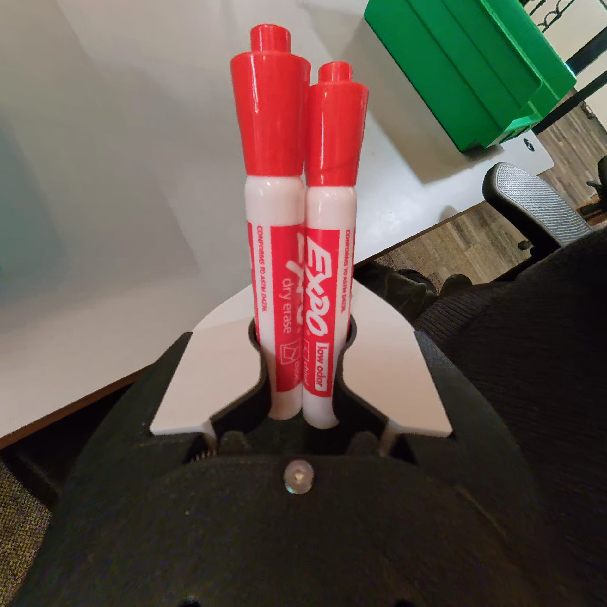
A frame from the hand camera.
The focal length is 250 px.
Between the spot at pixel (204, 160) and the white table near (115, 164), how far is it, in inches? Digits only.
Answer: 2.3
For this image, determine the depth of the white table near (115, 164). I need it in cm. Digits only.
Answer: 16.5
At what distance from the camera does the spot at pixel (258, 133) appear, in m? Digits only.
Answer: 0.062
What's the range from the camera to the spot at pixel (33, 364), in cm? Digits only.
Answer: 12.0
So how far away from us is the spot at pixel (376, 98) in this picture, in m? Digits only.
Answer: 0.331
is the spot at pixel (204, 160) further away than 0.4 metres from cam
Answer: No
